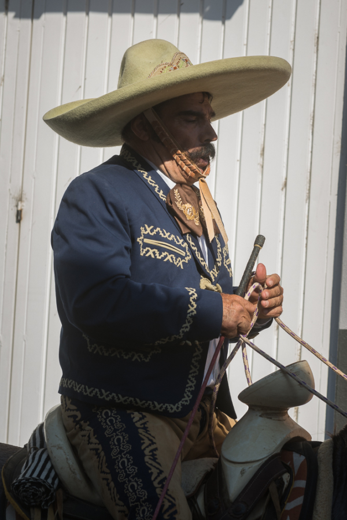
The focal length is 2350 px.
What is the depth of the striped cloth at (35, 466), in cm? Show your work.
Opposite edges: (43, 423), (17, 497)
Physical size ≈ 16.3 cm
Size in pixels = √((43 - 17)² + (497 - 423)²) = 78 px
Distance = focal length · physical size / size in pixels = 2350 · 16.3 / 78 = 491.1 cm
